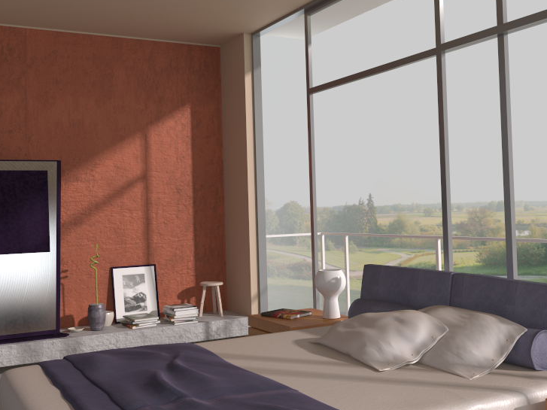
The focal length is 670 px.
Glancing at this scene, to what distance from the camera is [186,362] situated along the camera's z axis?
11.0 feet

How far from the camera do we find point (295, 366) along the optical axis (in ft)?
10.9

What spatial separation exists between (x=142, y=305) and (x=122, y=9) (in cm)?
287

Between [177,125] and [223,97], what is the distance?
605mm

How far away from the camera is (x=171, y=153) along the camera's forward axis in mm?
6985

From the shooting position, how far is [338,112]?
23.5 metres

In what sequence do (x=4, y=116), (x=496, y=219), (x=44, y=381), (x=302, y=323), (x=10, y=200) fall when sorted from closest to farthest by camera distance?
(x=44, y=381) → (x=302, y=323) → (x=10, y=200) → (x=4, y=116) → (x=496, y=219)

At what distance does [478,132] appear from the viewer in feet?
74.3

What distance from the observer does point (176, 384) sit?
9.56 feet

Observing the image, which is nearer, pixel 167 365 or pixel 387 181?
pixel 167 365

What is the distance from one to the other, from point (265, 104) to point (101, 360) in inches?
830

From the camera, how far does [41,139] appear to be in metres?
6.35

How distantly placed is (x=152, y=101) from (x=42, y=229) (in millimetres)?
1792

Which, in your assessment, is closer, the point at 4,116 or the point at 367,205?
the point at 4,116

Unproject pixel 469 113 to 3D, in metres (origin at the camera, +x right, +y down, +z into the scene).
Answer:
(6.66, -3.13, 22.70)

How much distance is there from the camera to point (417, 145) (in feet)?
75.5

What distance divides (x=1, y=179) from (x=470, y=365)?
4.35m

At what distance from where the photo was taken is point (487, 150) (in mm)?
22597

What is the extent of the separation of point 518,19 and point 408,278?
167cm

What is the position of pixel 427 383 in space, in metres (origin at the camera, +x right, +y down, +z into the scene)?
(0.68, 0.78, 2.95)

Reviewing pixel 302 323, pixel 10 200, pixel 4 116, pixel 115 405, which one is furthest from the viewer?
pixel 4 116

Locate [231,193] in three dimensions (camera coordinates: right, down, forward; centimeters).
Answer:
(-45, -12, 711)

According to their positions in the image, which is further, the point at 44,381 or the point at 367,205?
the point at 367,205
